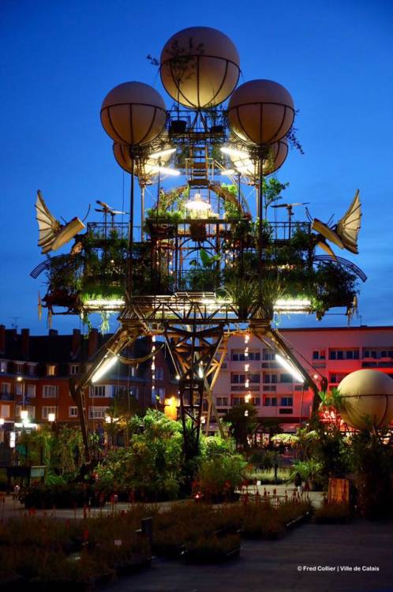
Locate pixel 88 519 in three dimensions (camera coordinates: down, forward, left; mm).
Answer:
(4372, 17484, 2105)

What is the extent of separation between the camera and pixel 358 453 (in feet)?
71.6

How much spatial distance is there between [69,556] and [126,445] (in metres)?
17.5

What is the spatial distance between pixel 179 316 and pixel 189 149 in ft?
21.5

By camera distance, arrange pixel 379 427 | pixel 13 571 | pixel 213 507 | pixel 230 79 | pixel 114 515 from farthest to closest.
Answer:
pixel 230 79, pixel 379 427, pixel 213 507, pixel 114 515, pixel 13 571

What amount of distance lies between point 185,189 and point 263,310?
252 inches

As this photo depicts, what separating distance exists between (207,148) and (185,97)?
2.21m

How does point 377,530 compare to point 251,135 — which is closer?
point 377,530

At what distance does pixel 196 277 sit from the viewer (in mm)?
31734

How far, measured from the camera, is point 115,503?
2191 cm

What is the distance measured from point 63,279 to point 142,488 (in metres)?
10.2

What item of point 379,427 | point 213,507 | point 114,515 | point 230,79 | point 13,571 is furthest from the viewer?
point 230,79

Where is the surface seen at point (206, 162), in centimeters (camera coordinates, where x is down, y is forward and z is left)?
(-500, 3347, -37)

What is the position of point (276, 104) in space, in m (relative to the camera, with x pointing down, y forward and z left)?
(-6.75, 31.56, -2.83)

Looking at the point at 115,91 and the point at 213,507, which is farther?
the point at 115,91

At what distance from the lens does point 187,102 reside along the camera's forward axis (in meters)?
32.6

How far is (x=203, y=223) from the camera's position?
3259 cm

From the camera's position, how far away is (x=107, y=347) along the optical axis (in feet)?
103

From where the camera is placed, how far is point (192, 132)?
106 ft

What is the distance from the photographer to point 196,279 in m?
31.7

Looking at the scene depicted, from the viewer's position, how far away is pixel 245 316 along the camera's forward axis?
3058cm

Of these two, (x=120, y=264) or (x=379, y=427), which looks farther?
(x=120, y=264)

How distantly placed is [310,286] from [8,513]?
14.3 m
